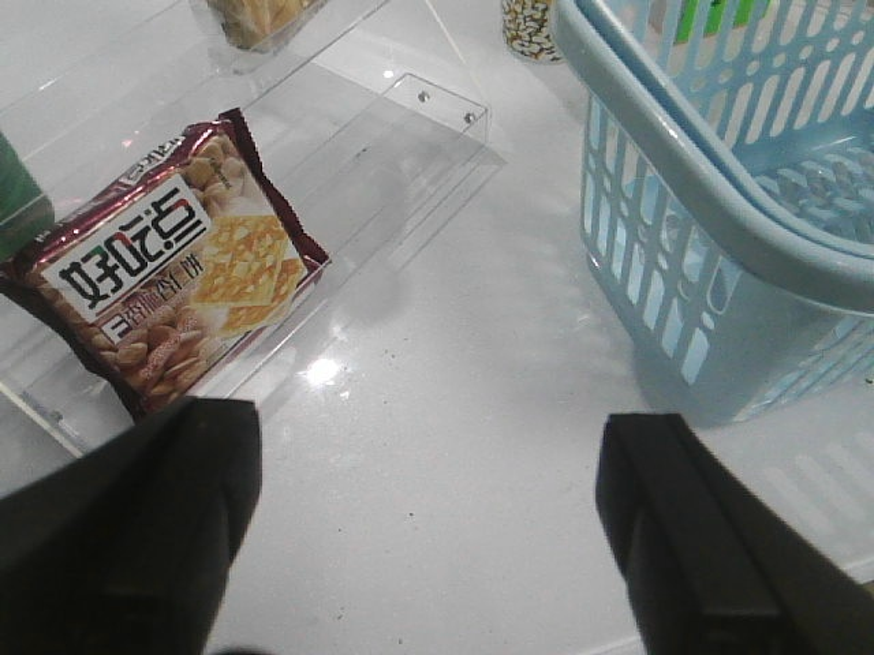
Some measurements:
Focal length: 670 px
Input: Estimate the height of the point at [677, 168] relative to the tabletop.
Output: 0.180 m
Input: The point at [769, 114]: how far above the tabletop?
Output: 0.052 m
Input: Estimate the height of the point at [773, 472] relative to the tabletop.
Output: 0.000 m
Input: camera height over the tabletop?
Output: 0.362 m
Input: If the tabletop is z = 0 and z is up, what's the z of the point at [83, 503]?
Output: 0.288 m
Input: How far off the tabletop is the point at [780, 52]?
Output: 0.099 m
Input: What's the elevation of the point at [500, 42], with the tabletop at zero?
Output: 0.000 m
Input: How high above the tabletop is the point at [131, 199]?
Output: 0.127 m
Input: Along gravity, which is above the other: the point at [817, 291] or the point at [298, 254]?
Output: the point at [817, 291]
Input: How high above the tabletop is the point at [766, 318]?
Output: 0.127 m
